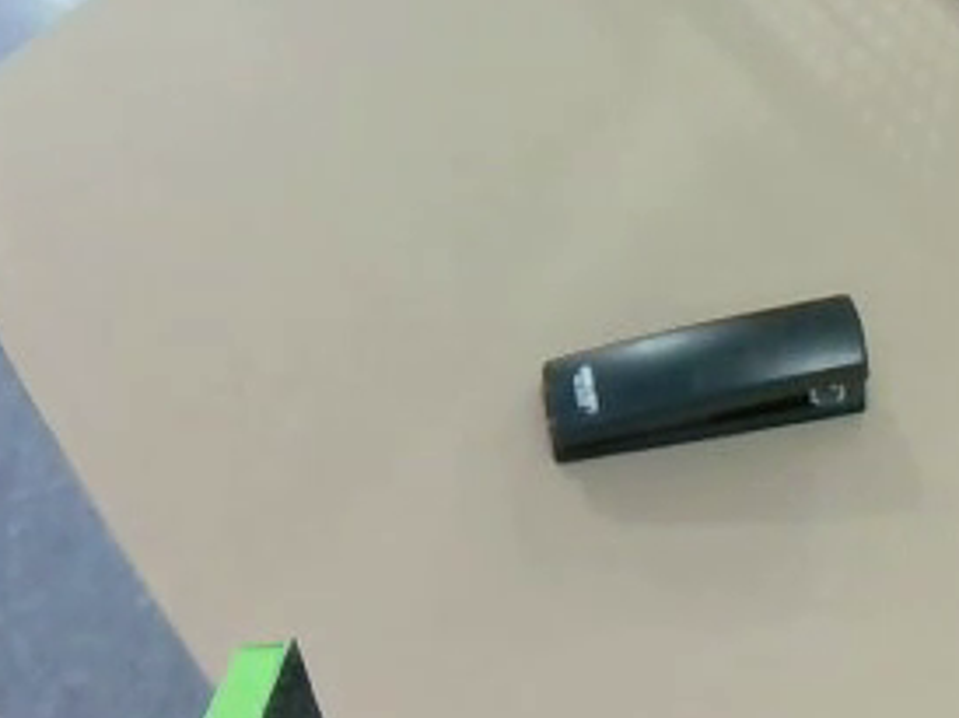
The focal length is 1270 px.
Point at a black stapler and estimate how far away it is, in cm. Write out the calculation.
Position in the image: (761, 369)
Opposite edges: (546, 414), (865, 350)
Span in pixels = √((865 - 546)² + (414 - 350)²) = 325 px
Actual span ≈ 11.3 cm
Distance = focal length × actual span / span in pixels = 1270 × 11.3 / 325 = 44.2 cm
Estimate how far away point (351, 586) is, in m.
0.454
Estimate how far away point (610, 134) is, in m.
0.520
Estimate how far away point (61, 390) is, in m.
0.484
